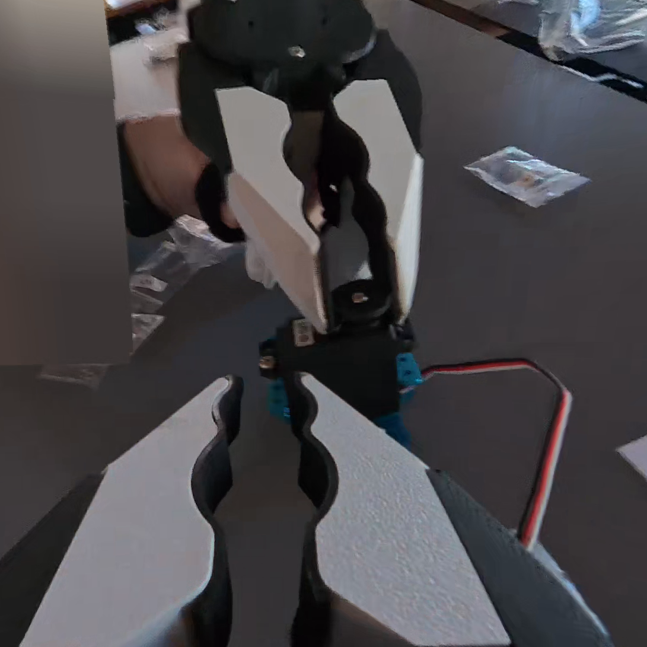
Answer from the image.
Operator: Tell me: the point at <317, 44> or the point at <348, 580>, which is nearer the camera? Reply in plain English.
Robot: The point at <348, 580>, by the look of it.
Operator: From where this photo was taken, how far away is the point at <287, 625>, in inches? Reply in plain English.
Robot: Estimated at 6.0 in.
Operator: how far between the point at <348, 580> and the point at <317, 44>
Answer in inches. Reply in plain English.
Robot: They're about 8.1 in apart.
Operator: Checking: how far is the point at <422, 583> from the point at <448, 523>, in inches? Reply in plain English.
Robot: Just about 0.6 in.
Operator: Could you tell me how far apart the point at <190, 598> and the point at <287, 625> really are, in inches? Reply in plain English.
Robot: 4.5 in or so.
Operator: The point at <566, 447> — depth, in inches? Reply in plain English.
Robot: 7.7 in.
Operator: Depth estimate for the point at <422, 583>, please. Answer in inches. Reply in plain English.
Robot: 2.7 in.
